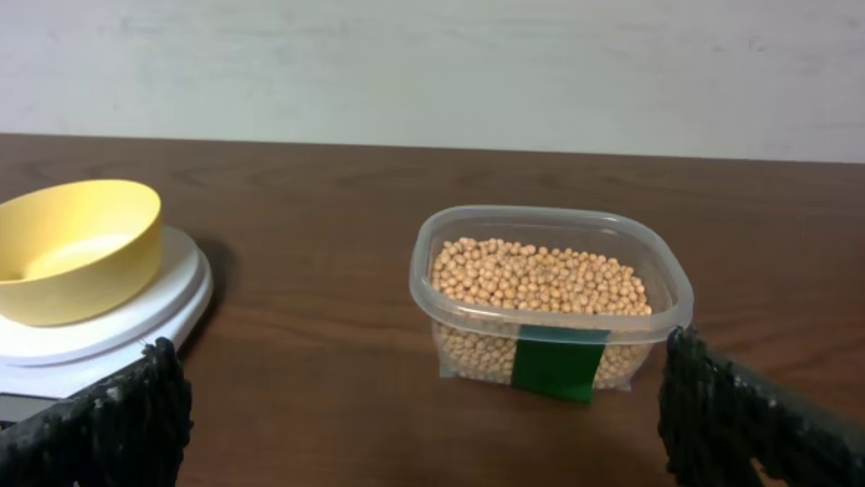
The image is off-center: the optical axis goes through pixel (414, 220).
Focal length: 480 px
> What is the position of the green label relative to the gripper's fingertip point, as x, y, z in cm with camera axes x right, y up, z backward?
(8.0, -4.7, -17.5)
